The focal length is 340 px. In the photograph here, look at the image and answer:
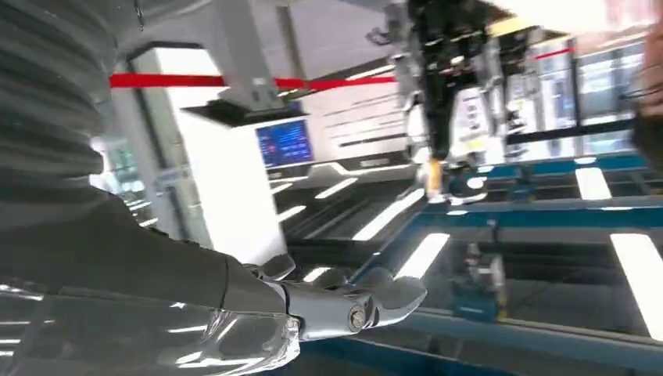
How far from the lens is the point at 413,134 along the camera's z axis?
1.698 meters

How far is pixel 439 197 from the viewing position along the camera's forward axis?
6.057 feet

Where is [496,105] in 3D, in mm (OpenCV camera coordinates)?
(882, -456, 1803)

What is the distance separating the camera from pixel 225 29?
1.287m

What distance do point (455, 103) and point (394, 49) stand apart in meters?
0.406

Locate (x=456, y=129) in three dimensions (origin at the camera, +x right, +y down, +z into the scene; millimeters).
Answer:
(623, -304, 1686)

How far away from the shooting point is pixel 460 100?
65.94 inches

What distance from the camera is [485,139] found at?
5.627 ft

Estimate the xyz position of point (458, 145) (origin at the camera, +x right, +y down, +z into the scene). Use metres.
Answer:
(0.636, -0.227, 1.700)

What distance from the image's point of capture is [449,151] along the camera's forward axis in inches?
67.12

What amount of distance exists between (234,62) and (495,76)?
1357mm

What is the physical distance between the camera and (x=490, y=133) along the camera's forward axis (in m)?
1.729

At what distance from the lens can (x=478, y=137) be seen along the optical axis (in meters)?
1.707

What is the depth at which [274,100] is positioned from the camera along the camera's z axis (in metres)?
1.411
